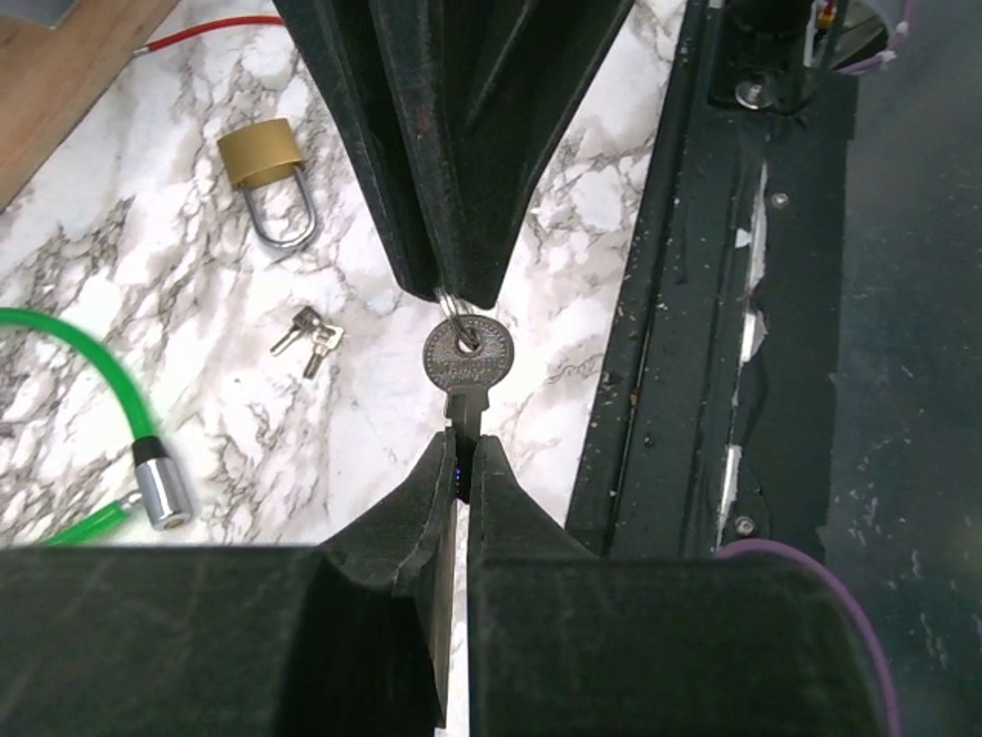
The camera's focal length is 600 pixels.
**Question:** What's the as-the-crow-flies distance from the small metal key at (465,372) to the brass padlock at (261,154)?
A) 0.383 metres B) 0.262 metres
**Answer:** A)

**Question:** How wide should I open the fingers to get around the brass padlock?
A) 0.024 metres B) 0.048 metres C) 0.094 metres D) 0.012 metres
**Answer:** B)

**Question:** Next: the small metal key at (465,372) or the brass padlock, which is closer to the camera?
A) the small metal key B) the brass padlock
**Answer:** A)

